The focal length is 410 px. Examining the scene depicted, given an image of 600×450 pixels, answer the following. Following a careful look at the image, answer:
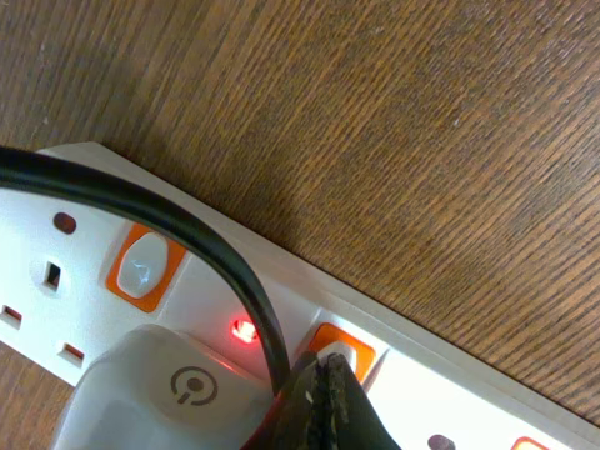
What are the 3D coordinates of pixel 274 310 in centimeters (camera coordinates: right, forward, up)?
(-0.6, 10.3, -2.2)

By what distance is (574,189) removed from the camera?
0.092m

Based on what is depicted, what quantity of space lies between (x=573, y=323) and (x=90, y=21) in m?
0.156

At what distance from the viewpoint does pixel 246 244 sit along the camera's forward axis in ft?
0.368

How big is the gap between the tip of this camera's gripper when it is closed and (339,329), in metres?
0.011

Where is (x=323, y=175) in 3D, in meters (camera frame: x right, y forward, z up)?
(0.007, 0.111, 0.013)

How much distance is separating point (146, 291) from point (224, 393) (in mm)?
34

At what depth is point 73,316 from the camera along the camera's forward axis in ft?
0.388

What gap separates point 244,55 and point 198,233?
0.053 m

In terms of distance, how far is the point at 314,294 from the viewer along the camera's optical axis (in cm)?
10.4

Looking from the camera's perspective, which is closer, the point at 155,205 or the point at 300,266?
the point at 155,205

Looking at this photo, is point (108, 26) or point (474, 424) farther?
point (108, 26)

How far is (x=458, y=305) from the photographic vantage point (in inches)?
4.30

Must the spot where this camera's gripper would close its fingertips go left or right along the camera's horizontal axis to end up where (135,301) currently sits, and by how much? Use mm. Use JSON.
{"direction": "left", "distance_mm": 49}

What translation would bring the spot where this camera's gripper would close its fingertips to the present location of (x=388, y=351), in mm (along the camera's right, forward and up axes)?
(16, 3, 4)

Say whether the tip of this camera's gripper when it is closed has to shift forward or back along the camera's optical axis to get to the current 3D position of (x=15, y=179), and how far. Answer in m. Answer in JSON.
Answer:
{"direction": "back", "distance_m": 0.034}

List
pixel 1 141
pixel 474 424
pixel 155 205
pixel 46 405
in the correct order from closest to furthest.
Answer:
pixel 155 205 < pixel 474 424 < pixel 1 141 < pixel 46 405

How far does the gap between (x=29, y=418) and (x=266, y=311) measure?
0.166 metres

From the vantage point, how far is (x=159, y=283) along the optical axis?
0.107 meters

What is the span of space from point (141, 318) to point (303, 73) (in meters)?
0.077

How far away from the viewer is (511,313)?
105 mm

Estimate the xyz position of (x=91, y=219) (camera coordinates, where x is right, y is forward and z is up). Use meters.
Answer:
(-0.053, 0.107, 0.001)

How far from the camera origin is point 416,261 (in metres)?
0.109

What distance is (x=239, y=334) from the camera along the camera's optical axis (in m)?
0.104

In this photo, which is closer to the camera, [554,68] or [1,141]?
[554,68]

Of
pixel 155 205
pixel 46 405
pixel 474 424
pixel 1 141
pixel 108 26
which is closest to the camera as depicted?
pixel 155 205
